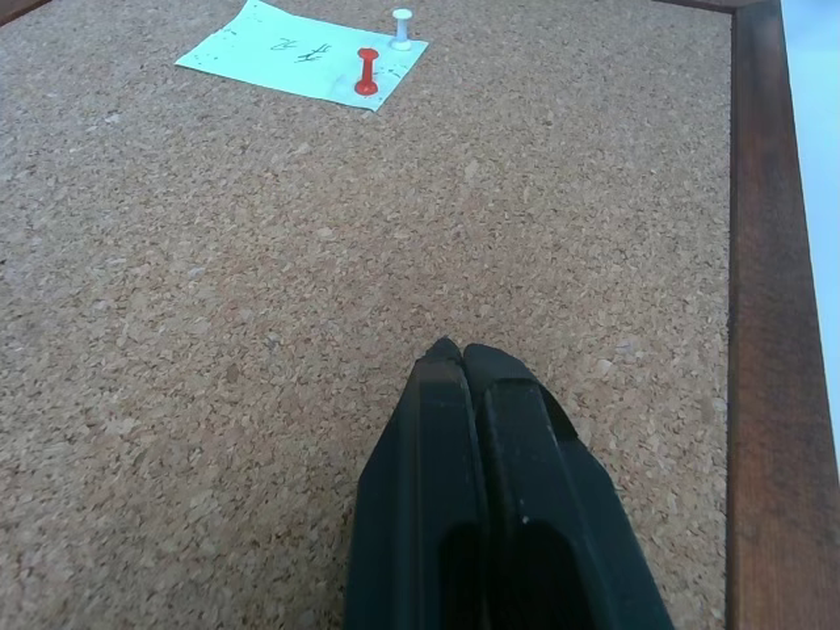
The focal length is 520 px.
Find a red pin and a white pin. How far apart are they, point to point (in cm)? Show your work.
Red pin: at (366, 70), depth ≈ 16.8 cm
White pin: at (403, 22), depth ≈ 18.7 cm
Gap across the image ≈ 2.9 cm
Depth gap = 18.7 - 16.8 = 1.9 cm
Straight-line distance = √(gap across the image² + depth gap²) = √(2.9² + 1.9²) = 3.5 cm
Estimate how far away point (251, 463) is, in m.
0.093
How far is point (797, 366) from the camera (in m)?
0.107
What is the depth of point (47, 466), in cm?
9.2
